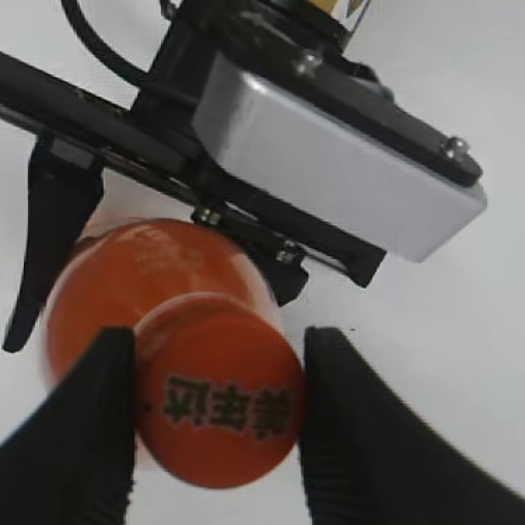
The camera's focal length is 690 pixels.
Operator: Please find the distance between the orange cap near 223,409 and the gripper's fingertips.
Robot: 1.2 cm.
